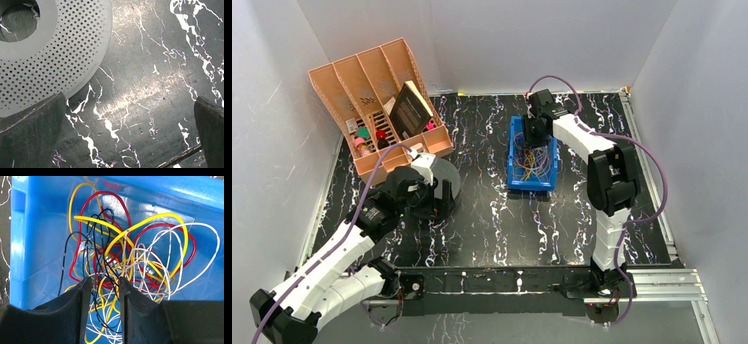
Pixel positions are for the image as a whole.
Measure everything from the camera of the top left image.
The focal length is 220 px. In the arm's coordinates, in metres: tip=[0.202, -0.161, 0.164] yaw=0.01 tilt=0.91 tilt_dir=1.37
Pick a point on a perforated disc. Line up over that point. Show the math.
Perforated disc: pixel (73, 24)
Where the gripper would land: (100, 85)
Error right in the picture ≈ -0.036 m
Error up in the picture ≈ 0.066 m
Picture right, in the arm's axes = (cos(yaw), sin(yaw)) = (cos(0.01), sin(0.01)) = (1.000, 0.010)
Picture up, in the arm's axes = (-sin(yaw), cos(yaw)) = (-0.010, 1.000)
Move = error right × picture right + error up × picture up = -0.036 × (1.000, 0.010) + 0.066 × (-0.010, 1.000) = (-0.037, 0.066) m
Goal = tip + move = (0.202, -0.161) + (-0.037, 0.066) = (0.165, -0.095) m
Distance to move = √((-0.037)² + 0.066²) = 0.076 m
Lined up before the move (within 0.02 m)? 0.076 ≥ 0.02, so no
